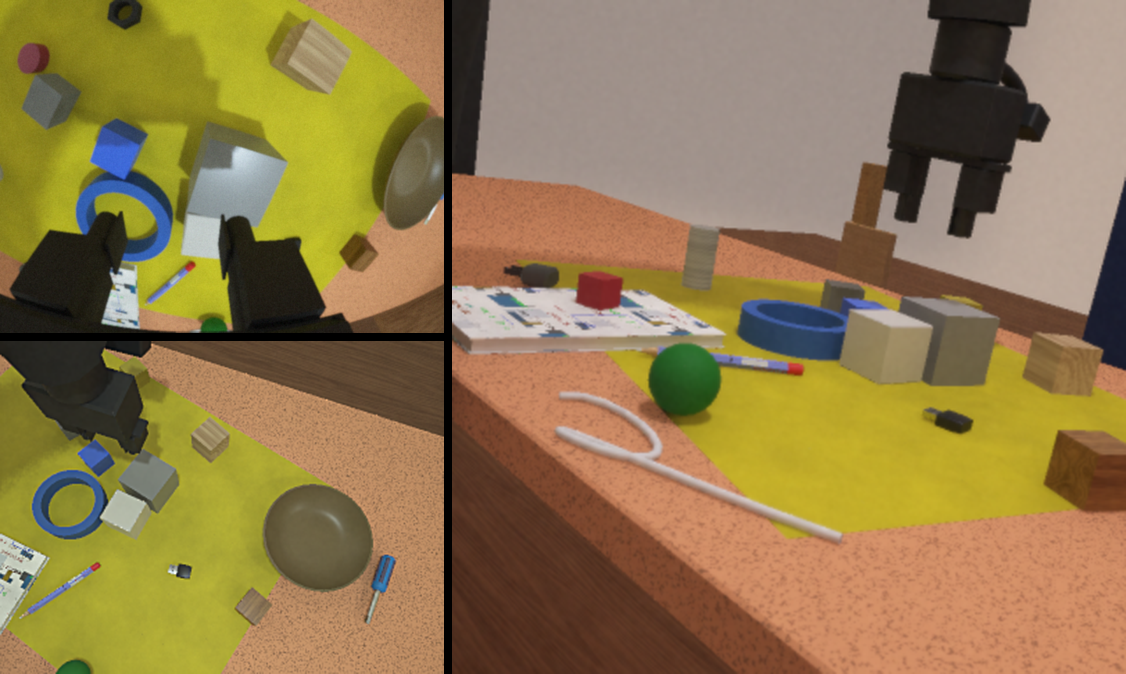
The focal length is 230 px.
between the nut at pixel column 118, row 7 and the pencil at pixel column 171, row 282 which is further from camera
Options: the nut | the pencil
the pencil
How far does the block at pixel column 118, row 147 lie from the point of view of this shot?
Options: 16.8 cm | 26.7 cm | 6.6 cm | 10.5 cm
16.8 cm
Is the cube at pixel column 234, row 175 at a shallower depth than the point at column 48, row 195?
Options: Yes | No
Yes
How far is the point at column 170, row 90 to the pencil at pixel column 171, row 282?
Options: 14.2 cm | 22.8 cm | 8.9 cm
22.8 cm
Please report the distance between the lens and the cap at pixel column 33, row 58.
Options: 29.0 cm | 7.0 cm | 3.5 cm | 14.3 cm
14.3 cm
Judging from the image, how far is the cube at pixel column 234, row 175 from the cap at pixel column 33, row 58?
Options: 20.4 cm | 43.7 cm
20.4 cm
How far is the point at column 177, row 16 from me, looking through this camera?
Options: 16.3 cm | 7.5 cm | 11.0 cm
16.3 cm
